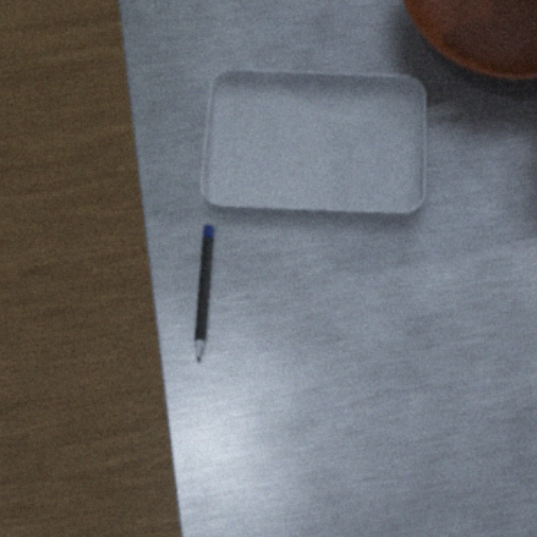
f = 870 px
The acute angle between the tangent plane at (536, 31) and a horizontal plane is 4 deg.
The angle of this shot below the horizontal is 73 deg.
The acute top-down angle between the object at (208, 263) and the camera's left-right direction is 87 deg.
